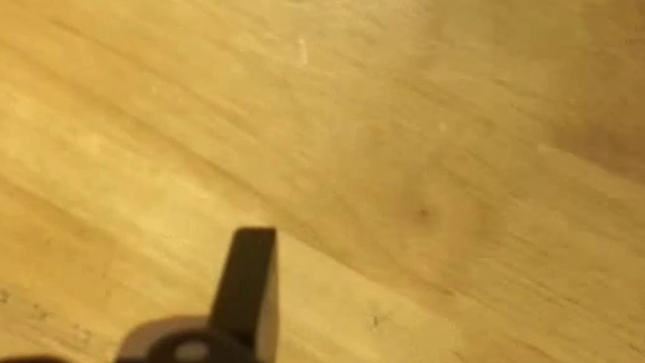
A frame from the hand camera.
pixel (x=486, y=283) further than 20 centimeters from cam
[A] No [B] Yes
B
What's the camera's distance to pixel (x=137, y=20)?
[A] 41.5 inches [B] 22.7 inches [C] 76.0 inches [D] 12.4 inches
D
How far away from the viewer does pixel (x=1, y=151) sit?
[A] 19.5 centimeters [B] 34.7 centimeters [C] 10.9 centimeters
B
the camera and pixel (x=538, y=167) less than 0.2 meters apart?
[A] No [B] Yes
A
